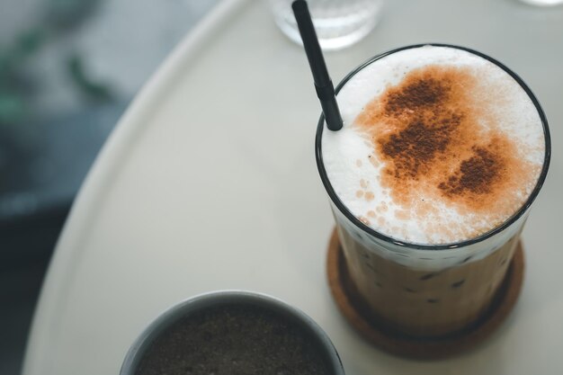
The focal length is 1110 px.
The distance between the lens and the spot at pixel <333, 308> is 521 millimeters.
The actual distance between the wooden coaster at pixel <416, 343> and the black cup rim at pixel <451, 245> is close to 99 millimeters.
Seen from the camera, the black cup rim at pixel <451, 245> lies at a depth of 414 millimeters.
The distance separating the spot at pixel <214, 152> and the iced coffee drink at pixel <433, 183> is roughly 161 millimeters.
